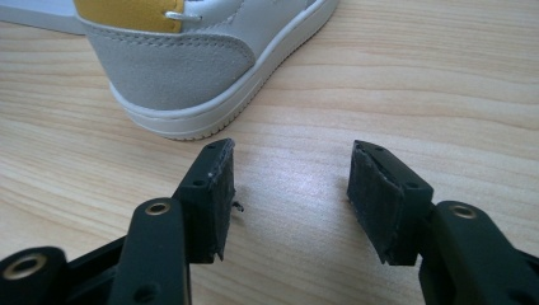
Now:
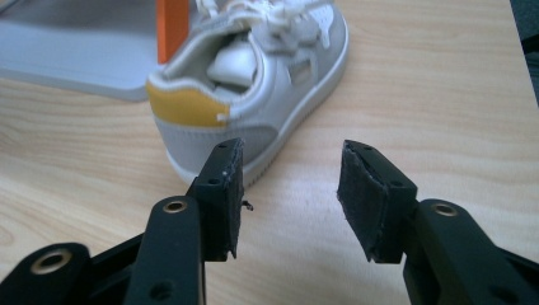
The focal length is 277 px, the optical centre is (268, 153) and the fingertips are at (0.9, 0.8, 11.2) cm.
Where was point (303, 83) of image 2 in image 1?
[288, 0]
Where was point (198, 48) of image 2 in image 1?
out of view
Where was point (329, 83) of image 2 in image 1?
[320, 12]
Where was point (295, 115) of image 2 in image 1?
[278, 41]
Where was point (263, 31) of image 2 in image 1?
out of view
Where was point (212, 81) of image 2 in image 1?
out of view
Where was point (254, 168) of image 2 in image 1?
[225, 103]
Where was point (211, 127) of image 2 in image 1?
[159, 32]
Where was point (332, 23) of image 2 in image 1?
out of view
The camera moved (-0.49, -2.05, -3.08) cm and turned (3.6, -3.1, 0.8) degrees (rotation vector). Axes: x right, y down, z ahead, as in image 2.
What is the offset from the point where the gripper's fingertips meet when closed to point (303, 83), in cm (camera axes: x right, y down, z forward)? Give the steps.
Match in image 1: (288, 0)
Lens distortion: small
With the camera's turn undone = (288, 0) rotated by (-3.6, 3.1, -0.8) degrees = (300, 21)
Shift in y = 21 - 83 = -62 px
Pixels from centre = 21 - 153 = -132 px
Depth = (focal length * move down - pixels from centre * move ahead) / shift = (277 * (-2.05) - (-132) * (-3.08)) / (-62) = (-567.85 - 406.56) / (-62) = -974.41 / (-62) = 15.7 cm
Right of the camera = (x - centre x) * depth / focal length = (303 - 268) * 15.7 / 277 = 2.0 cm
Down from the camera = (y - centre y) * depth / focal length = (83 - 153) * 15.7 / 277 = -4.0 cm
Offset = (right, down, depth) - fingertips = (2.0, -4.0, 15.7) - (0.9, 0.8, 11.2) = (1.1, -4.8, 4.5) cm
Between the fingers? no
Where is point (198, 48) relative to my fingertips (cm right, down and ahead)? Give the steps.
Match in image 1: out of view, so can't triangulate
Depth by eye: about 14.0 cm
Right of the camera = (x - centre x) * depth / focal length = (198 - 268) * 14.0 / 277 = -3.5 cm
Down from the camera = (y - centre y) * depth / focal length = (48 - 153) * 14.0 / 277 = -5.3 cm
Offset = (right, down, depth) - fingertips = (-3.5, -5.3, 14.0) - (0.9, 0.8, 11.2) = (-4.4, -6.1, 2.8) cm
Between the fingers? no
